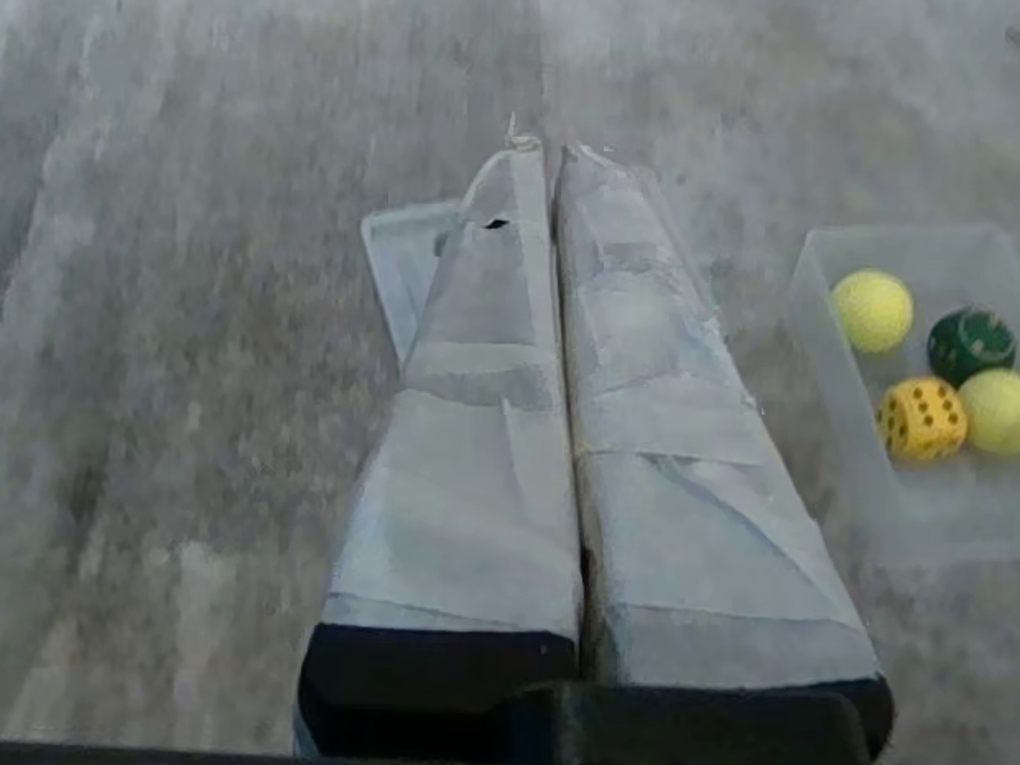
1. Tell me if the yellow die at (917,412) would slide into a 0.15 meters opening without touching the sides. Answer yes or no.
Yes.
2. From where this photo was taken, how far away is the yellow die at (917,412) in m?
0.809 meters.
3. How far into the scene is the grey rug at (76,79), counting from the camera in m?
0.970 meters.
